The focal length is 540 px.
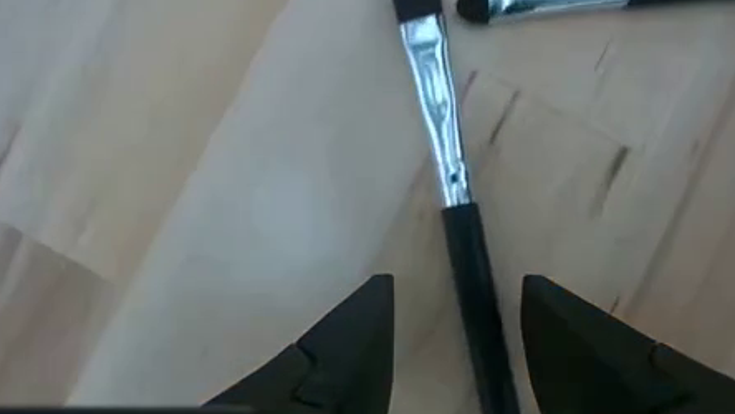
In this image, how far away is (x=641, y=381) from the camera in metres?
0.062

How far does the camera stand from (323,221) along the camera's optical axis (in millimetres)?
115

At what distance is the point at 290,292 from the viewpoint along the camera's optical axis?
0.115 m

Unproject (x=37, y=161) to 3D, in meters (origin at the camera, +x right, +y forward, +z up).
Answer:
(-0.071, 0.122, 0.010)

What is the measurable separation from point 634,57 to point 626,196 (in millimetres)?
30

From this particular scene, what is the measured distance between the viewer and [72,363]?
119mm

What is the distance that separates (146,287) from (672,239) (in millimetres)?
112

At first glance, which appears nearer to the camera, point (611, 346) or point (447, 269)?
point (611, 346)

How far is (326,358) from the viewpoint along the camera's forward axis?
0.231ft

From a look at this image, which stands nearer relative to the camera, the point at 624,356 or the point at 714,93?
the point at 624,356

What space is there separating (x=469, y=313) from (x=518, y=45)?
5.8cm

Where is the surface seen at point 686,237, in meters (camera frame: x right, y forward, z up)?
(0.068, 0.108, -0.007)

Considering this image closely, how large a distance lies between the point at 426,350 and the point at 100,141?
83 millimetres

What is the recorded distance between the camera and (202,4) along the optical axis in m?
0.120

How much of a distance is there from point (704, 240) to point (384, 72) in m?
0.077

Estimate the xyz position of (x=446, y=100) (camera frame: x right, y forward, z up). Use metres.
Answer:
(0.017, 0.114, 0.023)

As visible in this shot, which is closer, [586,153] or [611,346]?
[611,346]

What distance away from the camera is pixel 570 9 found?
11.3 cm

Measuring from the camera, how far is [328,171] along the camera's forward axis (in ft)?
0.380

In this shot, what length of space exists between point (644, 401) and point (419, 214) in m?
0.062

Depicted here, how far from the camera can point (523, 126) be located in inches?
4.43
